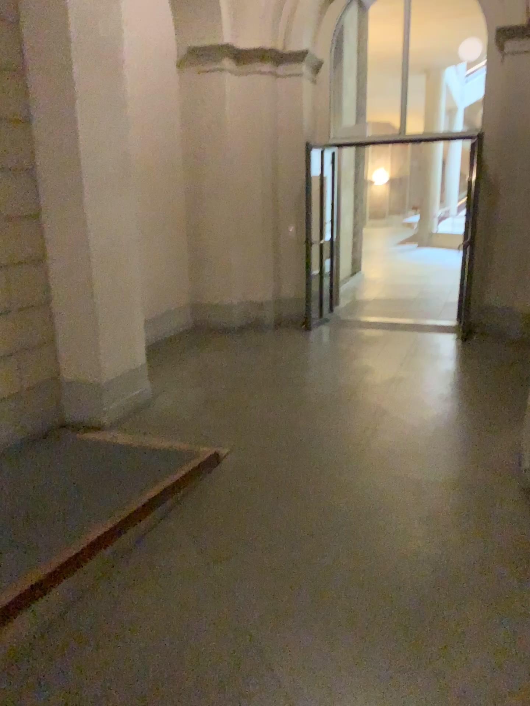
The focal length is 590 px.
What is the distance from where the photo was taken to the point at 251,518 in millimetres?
2930

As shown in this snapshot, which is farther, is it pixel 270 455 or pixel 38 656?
pixel 270 455

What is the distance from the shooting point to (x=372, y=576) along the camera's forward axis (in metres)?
2.47

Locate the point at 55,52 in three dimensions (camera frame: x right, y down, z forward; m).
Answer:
(-1.28, -1.81, 3.57)

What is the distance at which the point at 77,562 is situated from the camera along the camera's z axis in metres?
2.33

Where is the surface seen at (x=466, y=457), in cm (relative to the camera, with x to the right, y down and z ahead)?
(122, 65, 356)

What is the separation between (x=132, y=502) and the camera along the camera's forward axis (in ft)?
9.24

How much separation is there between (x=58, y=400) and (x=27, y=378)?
13.0 inches

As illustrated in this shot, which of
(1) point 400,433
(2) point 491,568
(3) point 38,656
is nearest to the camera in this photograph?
(3) point 38,656

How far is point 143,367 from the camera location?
180 inches

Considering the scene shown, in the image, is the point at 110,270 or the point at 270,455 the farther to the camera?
the point at 110,270

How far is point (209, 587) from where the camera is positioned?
242cm

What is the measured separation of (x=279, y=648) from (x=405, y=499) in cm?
125

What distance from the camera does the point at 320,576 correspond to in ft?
8.13

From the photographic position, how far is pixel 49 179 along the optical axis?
12.2 feet

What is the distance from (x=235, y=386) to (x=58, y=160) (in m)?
2.21

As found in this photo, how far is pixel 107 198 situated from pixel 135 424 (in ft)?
5.10

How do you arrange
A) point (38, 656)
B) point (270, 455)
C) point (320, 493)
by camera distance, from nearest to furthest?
1. point (38, 656)
2. point (320, 493)
3. point (270, 455)

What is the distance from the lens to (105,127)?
378 centimetres

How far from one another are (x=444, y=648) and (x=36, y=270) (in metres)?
3.12

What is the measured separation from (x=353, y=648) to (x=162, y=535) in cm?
109

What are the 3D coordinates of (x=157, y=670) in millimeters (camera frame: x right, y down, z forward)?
(-370, 1088, 2000)

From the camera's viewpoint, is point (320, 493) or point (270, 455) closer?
point (320, 493)
